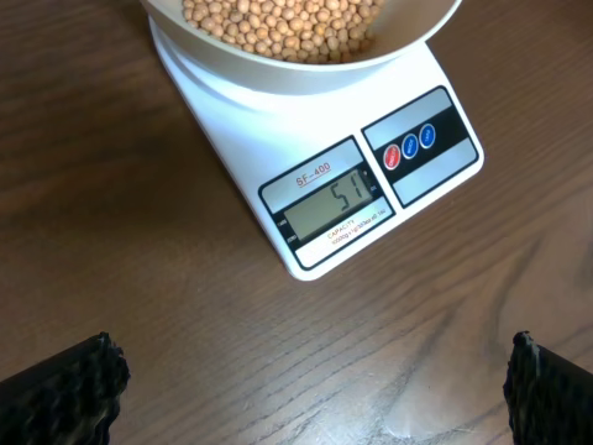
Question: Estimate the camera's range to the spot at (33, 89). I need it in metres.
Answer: 0.222 m

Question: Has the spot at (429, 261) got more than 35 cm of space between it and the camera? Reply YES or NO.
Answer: NO

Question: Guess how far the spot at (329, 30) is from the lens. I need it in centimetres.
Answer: 21.6 cm

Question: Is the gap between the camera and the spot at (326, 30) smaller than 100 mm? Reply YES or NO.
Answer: NO

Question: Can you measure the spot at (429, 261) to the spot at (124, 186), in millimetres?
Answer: 189 mm

